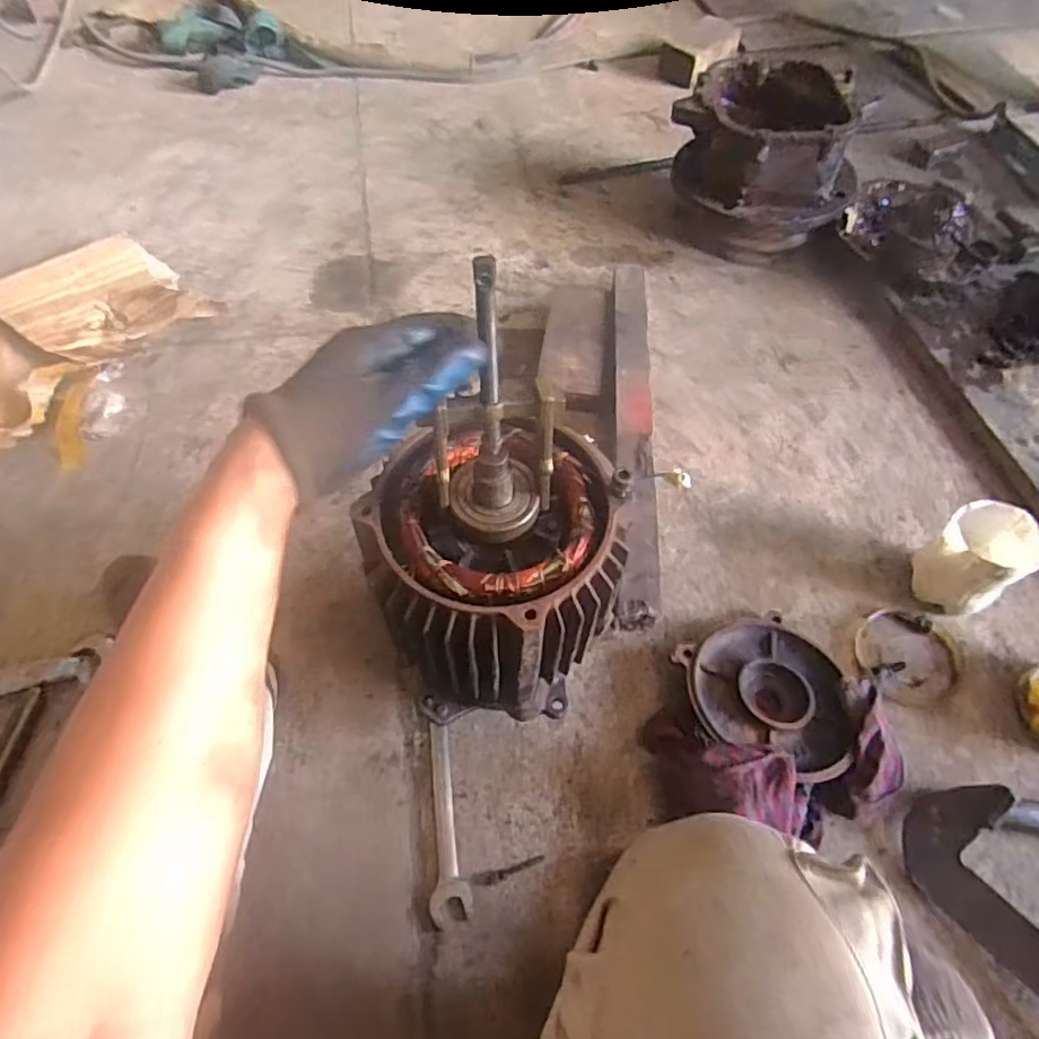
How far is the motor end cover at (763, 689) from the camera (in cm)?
72.5
